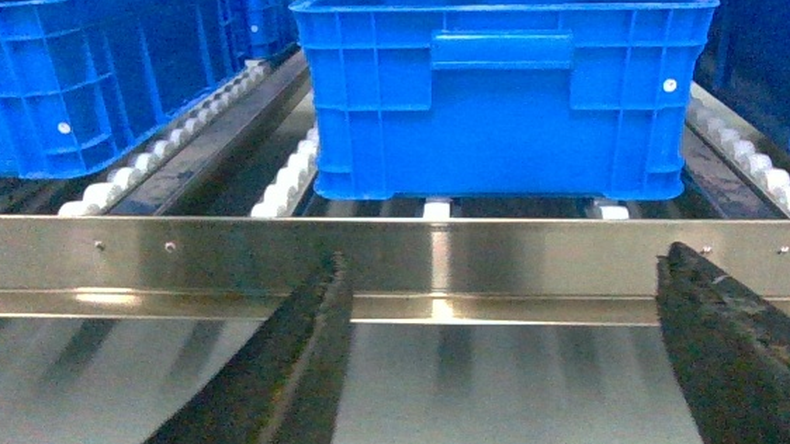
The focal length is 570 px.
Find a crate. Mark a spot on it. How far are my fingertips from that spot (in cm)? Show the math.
Where the fingertips would meet: pixel (495, 289), depth: about 10.1 cm
Crate: pixel (482, 76), depth: about 42.7 cm
Ahead = object depth - fingertip depth = 42.7 - 10.1 = 32.6 cm
Right of the fingertips: about 1.9 cm
Down from the fingertips: about -8.8 cm
Total distance = sqrt(ahead^2 + right^2 + down^2) = sqrt(32.6^2 + 1.9^2 + (-8.8)^2) = 33.8 cm
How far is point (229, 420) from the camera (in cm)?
6.6
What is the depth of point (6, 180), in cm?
57.0
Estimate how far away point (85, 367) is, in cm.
76.6
